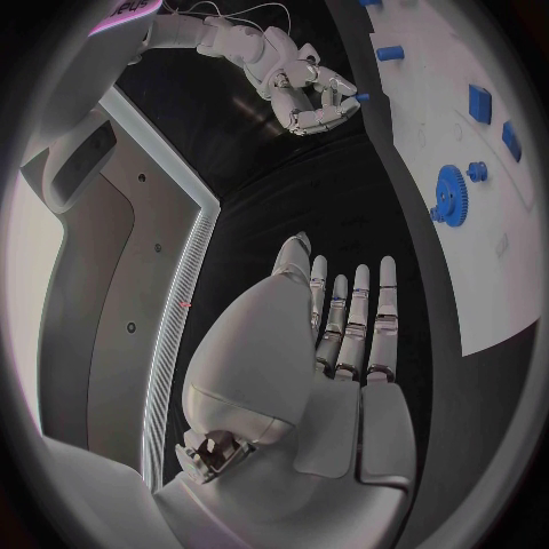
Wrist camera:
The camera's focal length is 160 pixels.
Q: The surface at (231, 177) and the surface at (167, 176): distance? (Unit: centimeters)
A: About 61.0 centimeters
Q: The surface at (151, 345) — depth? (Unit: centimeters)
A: About 97.1 centimeters
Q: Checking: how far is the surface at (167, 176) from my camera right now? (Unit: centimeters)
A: About 108.2 centimeters
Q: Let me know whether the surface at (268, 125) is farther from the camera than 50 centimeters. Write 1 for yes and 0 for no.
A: 1
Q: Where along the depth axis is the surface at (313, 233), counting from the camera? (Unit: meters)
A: About 0.706 meters
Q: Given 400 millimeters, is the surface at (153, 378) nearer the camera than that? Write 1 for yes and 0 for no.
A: 0
